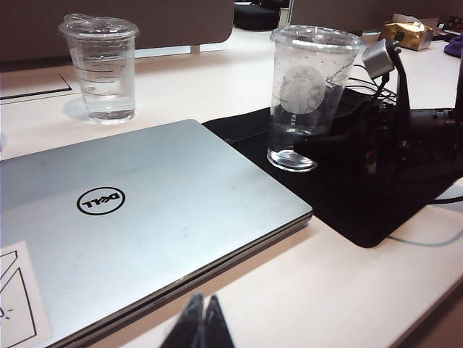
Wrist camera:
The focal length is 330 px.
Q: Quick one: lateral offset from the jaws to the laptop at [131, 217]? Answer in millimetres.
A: The TCP must translate sideways to align with the laptop at [131, 217], by 84 millimetres left.
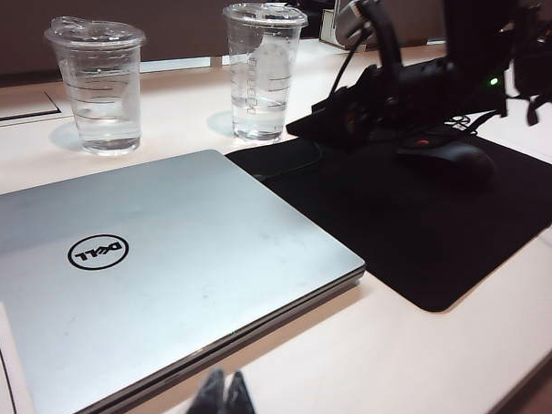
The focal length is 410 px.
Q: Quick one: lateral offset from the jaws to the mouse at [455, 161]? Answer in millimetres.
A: The TCP must translate sideways to align with the mouse at [455, 161], by 215 millimetres right.
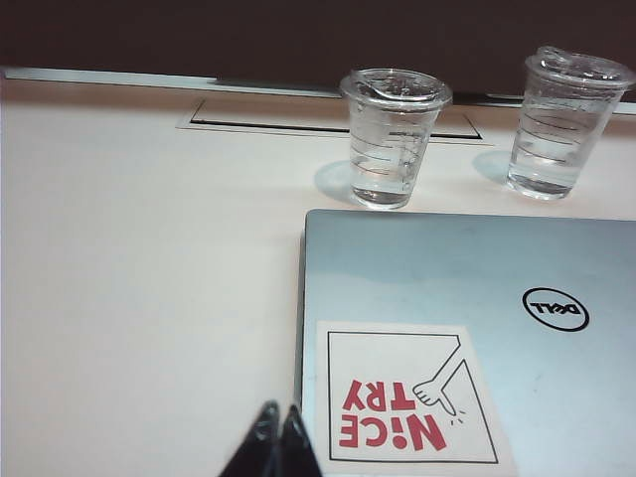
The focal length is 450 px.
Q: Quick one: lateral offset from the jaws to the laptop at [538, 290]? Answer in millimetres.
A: The TCP must translate sideways to align with the laptop at [538, 290], by 151 millimetres right.
